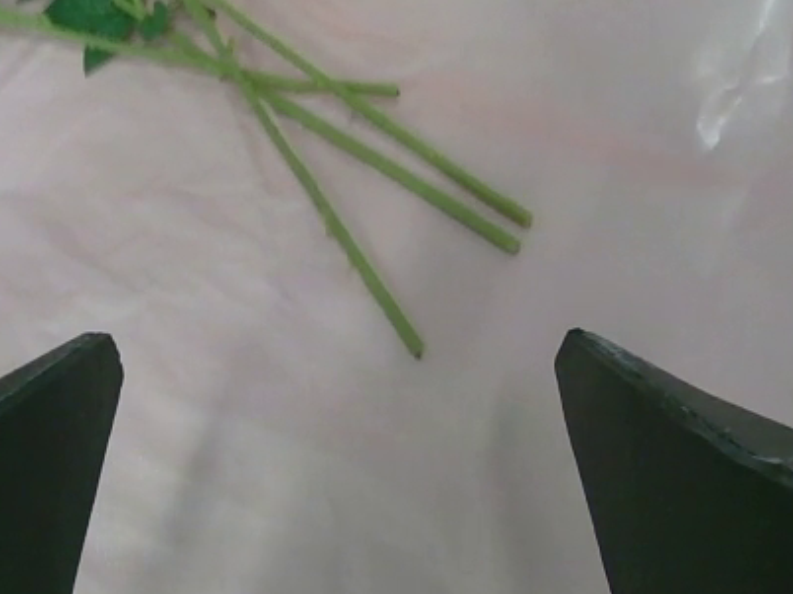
Prompt: Give the depth of the paper seen at [673, 8] relative to the camera.
(A) 11.3 inches
(B) 34.7 inches
(C) 19.8 inches
(D) 6.5 inches
Response: A

Prompt: In this picture, the paper seen at [673, 8] is left of the gripper or right?
(A) right
(B) left
Response: A

